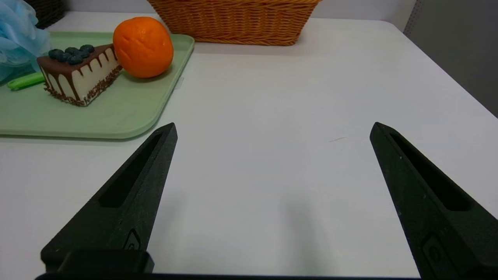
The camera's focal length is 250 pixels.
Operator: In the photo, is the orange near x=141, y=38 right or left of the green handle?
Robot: right
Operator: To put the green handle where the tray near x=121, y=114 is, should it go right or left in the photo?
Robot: right
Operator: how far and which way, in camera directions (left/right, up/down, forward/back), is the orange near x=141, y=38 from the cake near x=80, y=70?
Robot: 6.1cm right, 4.4cm up and 1.8cm forward
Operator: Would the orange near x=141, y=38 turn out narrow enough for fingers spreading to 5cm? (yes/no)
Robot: no
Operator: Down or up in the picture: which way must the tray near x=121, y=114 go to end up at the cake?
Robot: up
